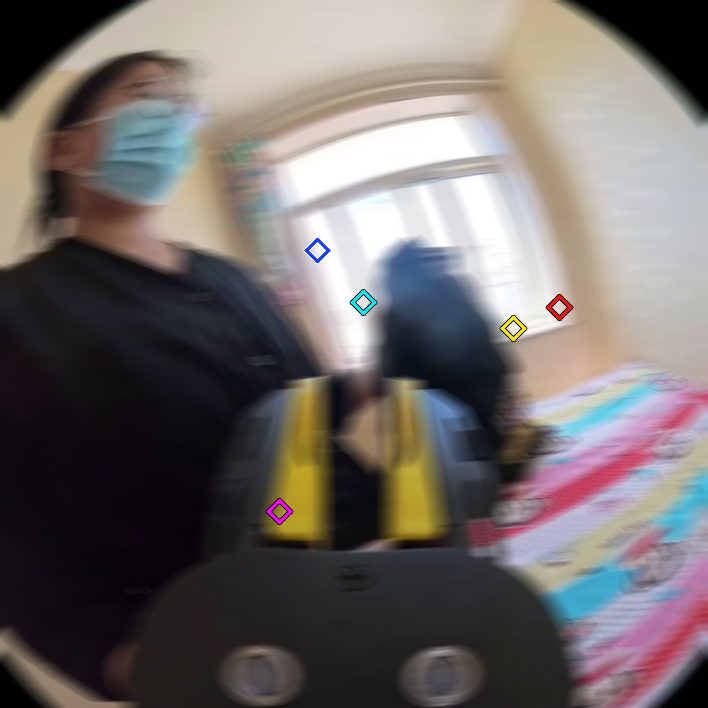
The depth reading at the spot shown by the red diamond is 1.30 meters.
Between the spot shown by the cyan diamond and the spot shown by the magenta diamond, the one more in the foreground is the spot shown by the magenta diamond.
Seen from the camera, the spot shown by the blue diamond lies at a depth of 1.69 meters.
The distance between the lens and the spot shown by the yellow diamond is 1.47 meters.
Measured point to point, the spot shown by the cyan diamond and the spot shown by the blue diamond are 0.51 meters apart.
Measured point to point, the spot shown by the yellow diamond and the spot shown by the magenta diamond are 1.80 meters apart.
